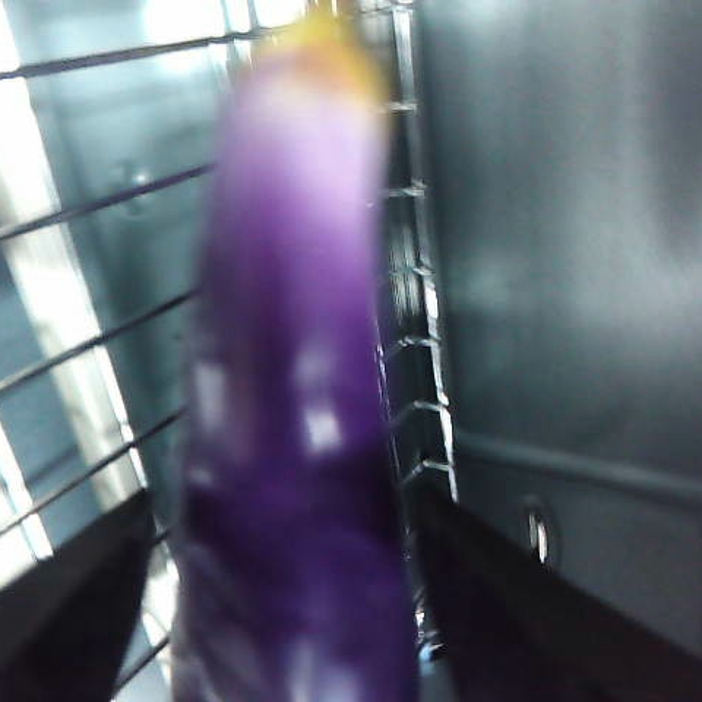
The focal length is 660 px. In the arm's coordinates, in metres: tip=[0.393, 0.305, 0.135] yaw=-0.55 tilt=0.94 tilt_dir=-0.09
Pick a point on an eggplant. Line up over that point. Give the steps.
Eggplant: pixel (294, 440)
Going straight down, the gripper lands at: (289, 507)
Error right in the image ≈ -0.009 m
Error up in the image ≈ 0.014 m
Image right, in the arm's axes = (cos(yaw), sin(yaw)) = (cos(-0.55), sin(-0.55)) = (0.853, -0.523)
Image up, in the arm's axes = (-sin(yaw), cos(yaw)) = (0.523, 0.853)
Move = error right · image right + error up · image up = -0.009 · (0.853, -0.523) + 0.014 · (0.523, 0.853) = (0.000, 0.017) m
Target = tip + move = (0.393, 0.305) + (0.000, 0.017) = (0.393, 0.322) m
Length of the move = √(0.000² + 0.017²) = 0.017 m
Lined up before the move (within 0.02 m)? 0.017 < 0.02, so yes
